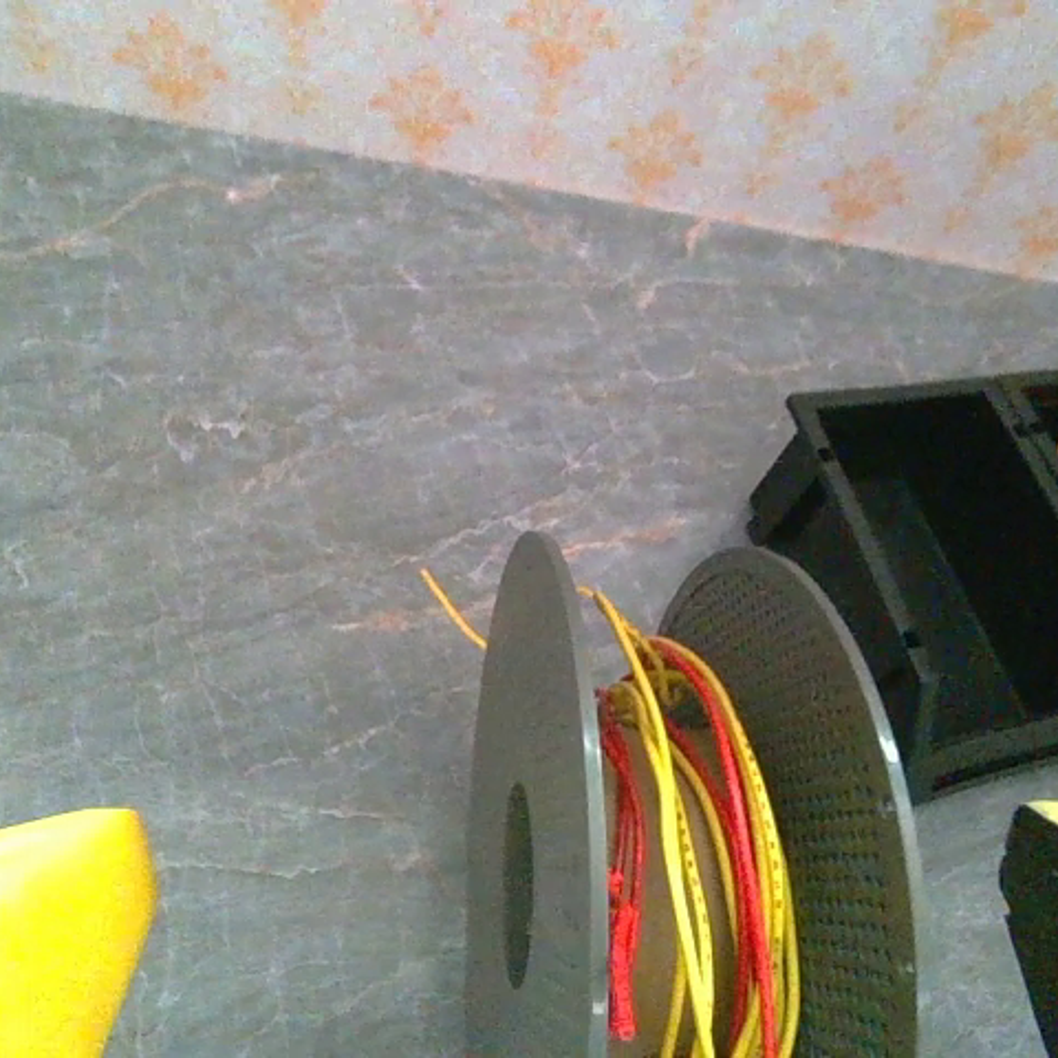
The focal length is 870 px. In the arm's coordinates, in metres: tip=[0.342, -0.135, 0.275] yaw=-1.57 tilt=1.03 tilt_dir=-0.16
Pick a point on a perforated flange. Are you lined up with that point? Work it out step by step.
Perforated flange: pixel (787, 662)
Where the gripper would land if lowered straight down: (392, 1004)
Offset right in the image ≈ 0.081 m
Offset up in the image ≈ 0.070 m
Image right, in the arm's axes = (cos(yaw), sin(yaw)) = (cos(-1.57), sin(-1.57)) = (0.001, -1.000)
Image up, in the arm's axes = (-sin(yaw), cos(yaw)) = (1.000, 0.001)
Move = offset right × image right + offset up × image up = 0.081 × (0.001, -1.000) + 0.070 × (1.000, 0.001) = (0.070, -0.081) m
Target = tip + move = (0.342, -0.135) + (0.070, -0.081) = (0.412, -0.216) m
Distance to move = √(0.070² + (-0.081)²) = 0.107 m
Lined up (within 0.02 m)? 0.107 ≥ 0.02, so no
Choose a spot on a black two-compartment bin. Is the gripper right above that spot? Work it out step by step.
Black two-compartment bin: pixel (911, 497)
Where the gripper would land if lowered straight down: (392, 1004)
Offset right in the image ≈ 0.257 m
Offset up in the image ≈ 0.252 m
Image right, in the arm's axes = (cos(yaw), sin(yaw)) = (cos(-1.57), sin(-1.57)) = (0.001, -1.000)
Image up, in the arm's axes = (-sin(yaw), cos(yaw)) = (1.000, 0.001)
Move = offset right × image right + offset up × image up = 0.257 × (0.001, -1.000) + 0.252 × (1.000, 0.001) = (0.252, -0.257) m
Target = tip + move = (0.342, -0.135) + (0.252, -0.257) = (0.594, -0.392) m
Distance to move = √(0.252² + (-0.257)²) = 0.360 m
Lined up (within 0.02 m)? 0.360 ≥ 0.02, so no
